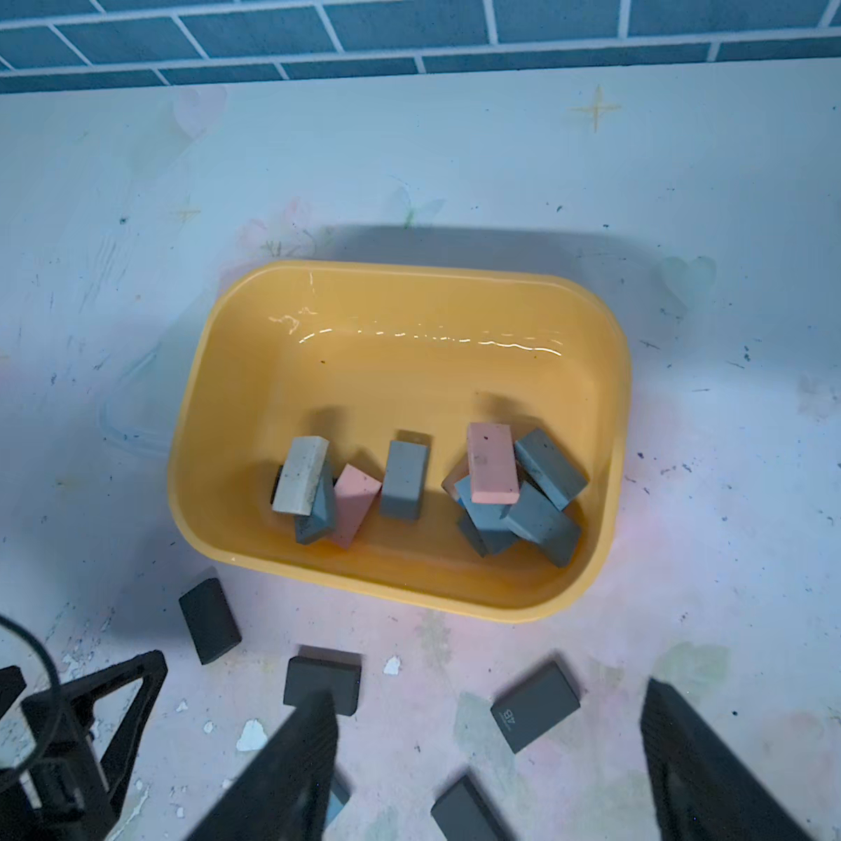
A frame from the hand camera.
- If someone accidentally deleted half the image and the blue eraser near (547, 465) vanished, which half went, left or right? Return JSON.
- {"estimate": "right"}
- With y growing downward, would a filter keeping objects whose y is greater than the y of the black eraser near (537, 705) keep the blue eraser near (547, 465)? Return JSON.
- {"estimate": "no"}
